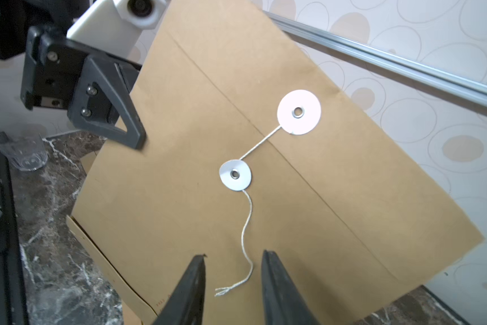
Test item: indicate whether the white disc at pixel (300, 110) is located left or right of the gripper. Should be right.
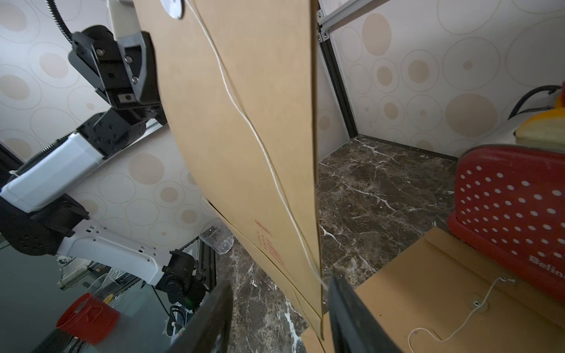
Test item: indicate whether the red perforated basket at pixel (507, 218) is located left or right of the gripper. Should be right.
